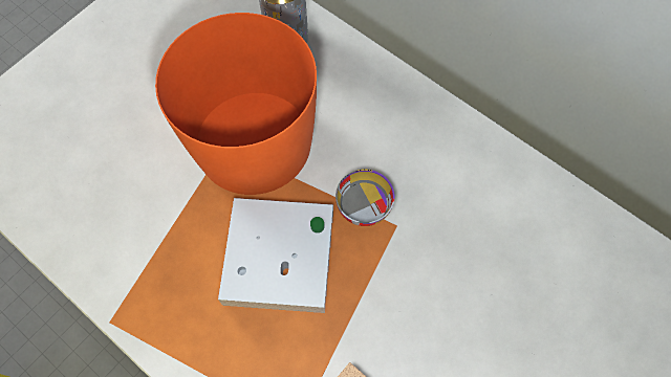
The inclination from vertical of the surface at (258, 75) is 6 degrees.
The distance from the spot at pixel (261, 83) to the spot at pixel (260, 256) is 264 millimeters.
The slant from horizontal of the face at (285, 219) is 0 degrees.
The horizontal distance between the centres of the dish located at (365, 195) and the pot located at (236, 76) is 184 millimeters.
